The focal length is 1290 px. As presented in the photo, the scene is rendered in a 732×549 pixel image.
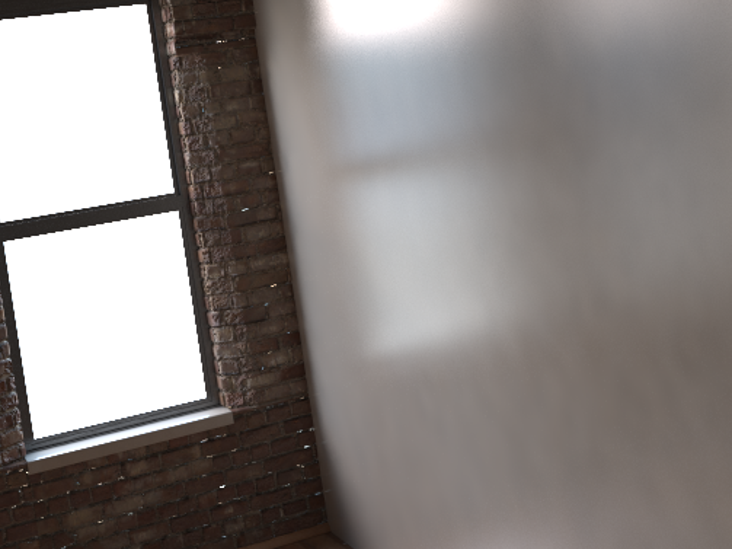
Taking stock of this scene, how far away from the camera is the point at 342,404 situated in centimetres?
597

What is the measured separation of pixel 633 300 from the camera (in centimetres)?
355

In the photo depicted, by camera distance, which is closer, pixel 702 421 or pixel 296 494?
pixel 702 421

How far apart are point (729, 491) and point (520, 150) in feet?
3.96

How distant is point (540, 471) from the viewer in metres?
4.28

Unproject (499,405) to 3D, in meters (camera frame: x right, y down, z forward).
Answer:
(0.46, 0.44, 4.46)

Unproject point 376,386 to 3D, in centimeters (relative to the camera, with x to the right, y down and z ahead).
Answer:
(4, 47, 553)

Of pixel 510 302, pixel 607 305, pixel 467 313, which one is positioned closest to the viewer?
pixel 607 305

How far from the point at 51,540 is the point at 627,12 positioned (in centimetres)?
389

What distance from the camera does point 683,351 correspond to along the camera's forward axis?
3.38m

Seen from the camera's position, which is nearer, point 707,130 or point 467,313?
point 707,130

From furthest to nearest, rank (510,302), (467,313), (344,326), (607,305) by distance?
(344,326) → (467,313) → (510,302) → (607,305)

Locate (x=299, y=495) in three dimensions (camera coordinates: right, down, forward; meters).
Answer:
(-0.32, 1.06, 6.43)

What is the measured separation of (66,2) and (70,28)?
13cm

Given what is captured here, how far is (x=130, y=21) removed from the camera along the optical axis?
20.0 feet

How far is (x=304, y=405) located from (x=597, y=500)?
2626 millimetres

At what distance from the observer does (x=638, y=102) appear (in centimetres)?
333

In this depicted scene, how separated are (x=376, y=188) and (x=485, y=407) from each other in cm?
103

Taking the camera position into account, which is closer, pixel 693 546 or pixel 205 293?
pixel 693 546

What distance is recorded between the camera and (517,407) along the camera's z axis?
4.34 m

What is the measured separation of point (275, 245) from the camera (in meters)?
6.27

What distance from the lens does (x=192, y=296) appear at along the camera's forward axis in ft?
20.7

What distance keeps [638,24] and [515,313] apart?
4.08ft
